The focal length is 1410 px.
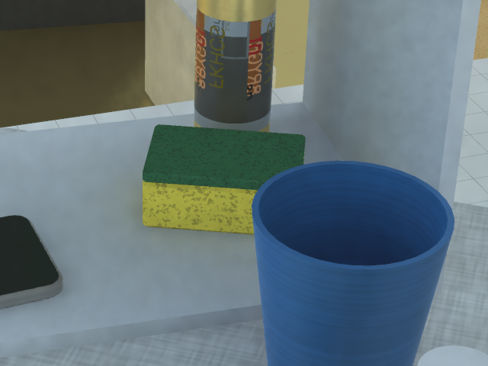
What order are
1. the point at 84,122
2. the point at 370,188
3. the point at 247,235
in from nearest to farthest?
the point at 370,188
the point at 247,235
the point at 84,122

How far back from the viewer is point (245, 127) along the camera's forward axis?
0.831m

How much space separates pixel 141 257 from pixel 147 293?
33 mm

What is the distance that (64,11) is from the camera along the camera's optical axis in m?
2.707

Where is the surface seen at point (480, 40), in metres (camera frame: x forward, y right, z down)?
(2.297, 0.386, -0.233)

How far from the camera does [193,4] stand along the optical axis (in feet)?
7.347

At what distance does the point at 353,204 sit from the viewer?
66.0cm

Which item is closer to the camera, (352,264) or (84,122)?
(352,264)

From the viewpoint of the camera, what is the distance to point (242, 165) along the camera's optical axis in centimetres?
76.3

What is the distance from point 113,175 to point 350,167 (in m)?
0.206

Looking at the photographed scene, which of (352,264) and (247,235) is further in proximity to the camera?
(247,235)

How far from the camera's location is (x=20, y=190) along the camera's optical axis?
79.9 cm

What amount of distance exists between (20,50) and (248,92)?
186.9cm

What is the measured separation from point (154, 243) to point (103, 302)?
0.194 ft

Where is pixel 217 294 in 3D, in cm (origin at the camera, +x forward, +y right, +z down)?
(72.0, -1.3, 5.7)

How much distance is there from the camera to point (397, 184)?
64.8 cm

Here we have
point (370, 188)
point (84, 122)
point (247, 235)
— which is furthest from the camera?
point (84, 122)

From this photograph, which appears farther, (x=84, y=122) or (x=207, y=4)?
(x=84, y=122)

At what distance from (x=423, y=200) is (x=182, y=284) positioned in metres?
0.150

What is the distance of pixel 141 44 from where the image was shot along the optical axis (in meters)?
2.673

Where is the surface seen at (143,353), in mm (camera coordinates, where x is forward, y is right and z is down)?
(692, -49, 84)

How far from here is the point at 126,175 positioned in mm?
817

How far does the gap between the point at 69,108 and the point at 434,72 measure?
179.4cm
